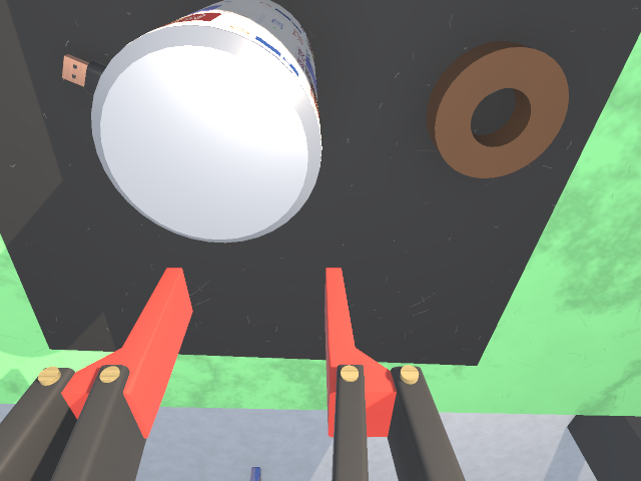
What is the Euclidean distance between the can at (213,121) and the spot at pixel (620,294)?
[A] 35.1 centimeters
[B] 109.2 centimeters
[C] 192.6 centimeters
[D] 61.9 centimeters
[A]
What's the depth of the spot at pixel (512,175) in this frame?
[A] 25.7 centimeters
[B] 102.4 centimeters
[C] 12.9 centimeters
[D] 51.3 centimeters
[A]
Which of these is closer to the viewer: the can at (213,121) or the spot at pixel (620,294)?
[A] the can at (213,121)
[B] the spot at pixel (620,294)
[A]
